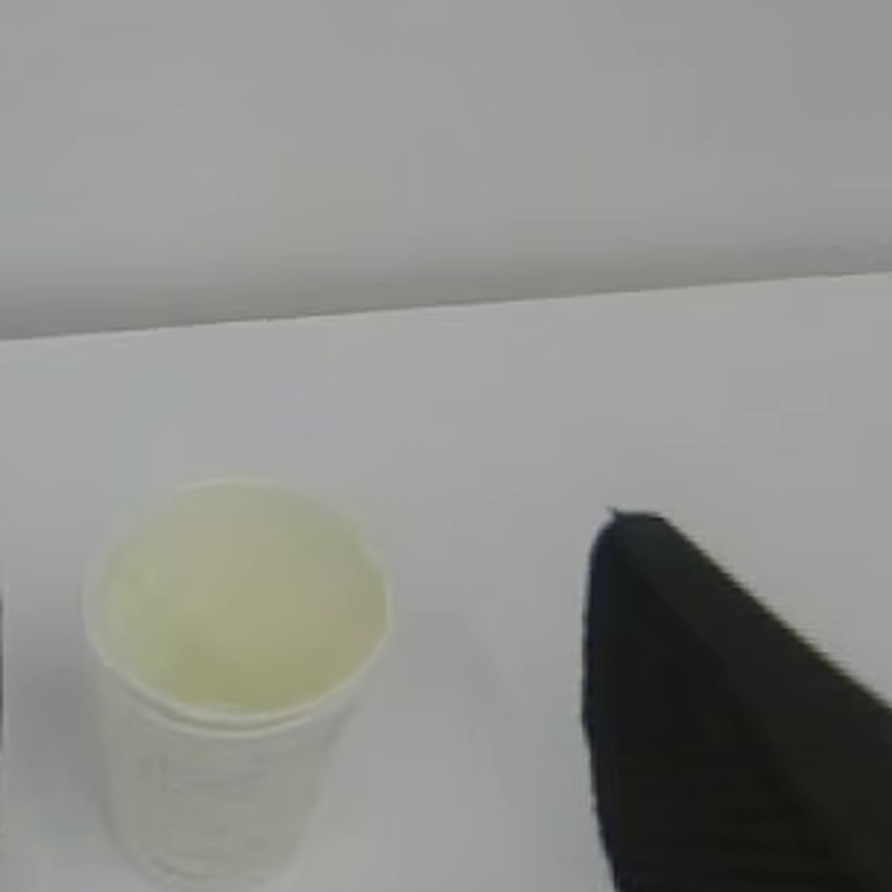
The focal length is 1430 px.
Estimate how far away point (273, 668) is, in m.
0.36
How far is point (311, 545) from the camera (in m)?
0.36
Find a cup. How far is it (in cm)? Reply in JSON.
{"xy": [238, 612], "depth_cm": 36.7}
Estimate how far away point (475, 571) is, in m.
0.46
